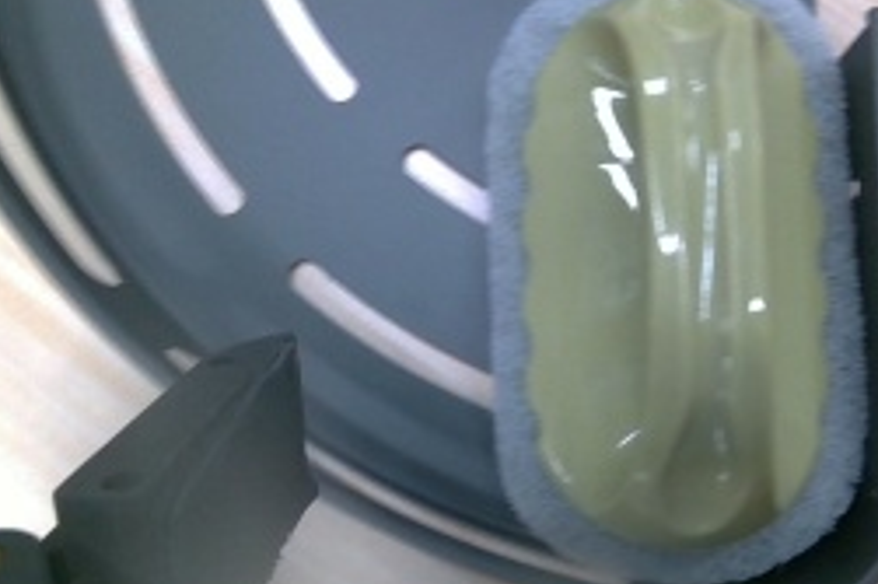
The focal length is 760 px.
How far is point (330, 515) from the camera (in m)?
0.187
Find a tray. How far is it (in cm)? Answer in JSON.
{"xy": [103, 68], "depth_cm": 19.6}
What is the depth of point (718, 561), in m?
0.156
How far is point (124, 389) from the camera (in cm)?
19.2
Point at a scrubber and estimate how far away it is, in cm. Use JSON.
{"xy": [673, 260], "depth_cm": 13.9}
